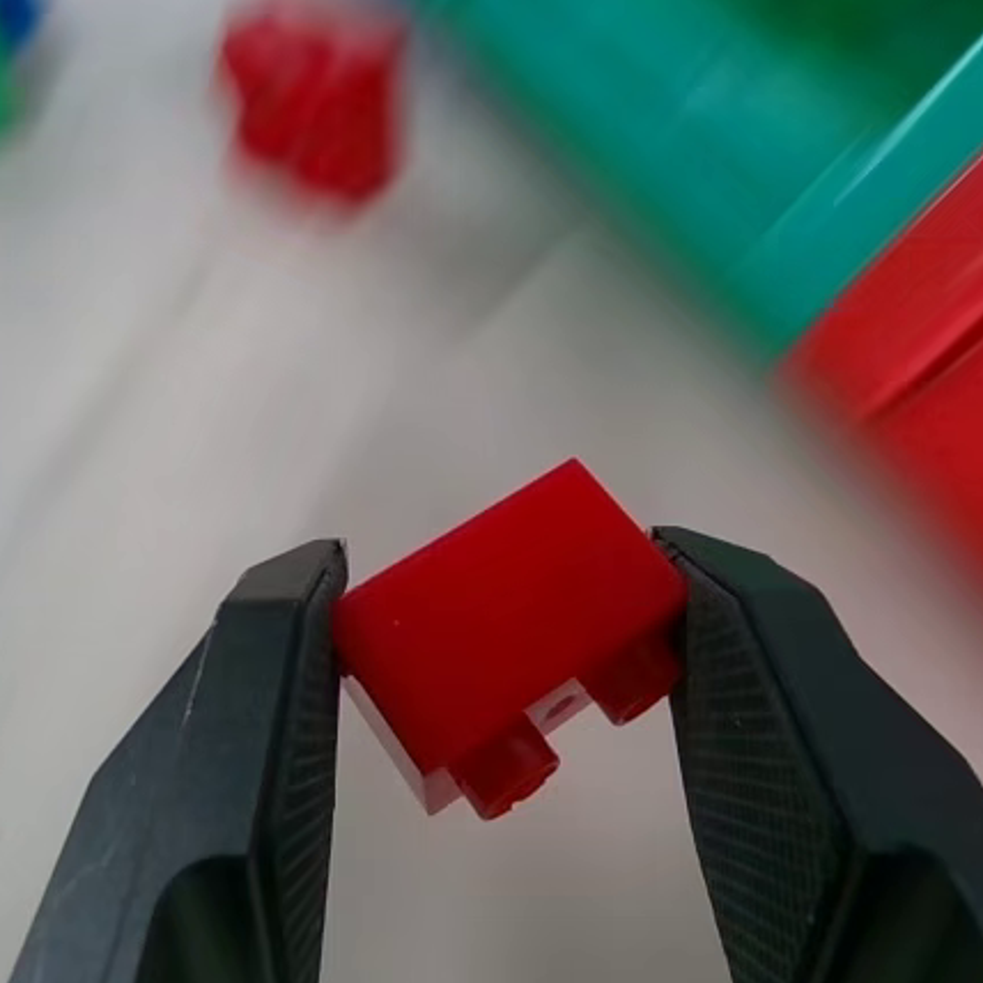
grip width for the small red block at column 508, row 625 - 2.2 centimeters.
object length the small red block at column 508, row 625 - 3.3 centimeters.
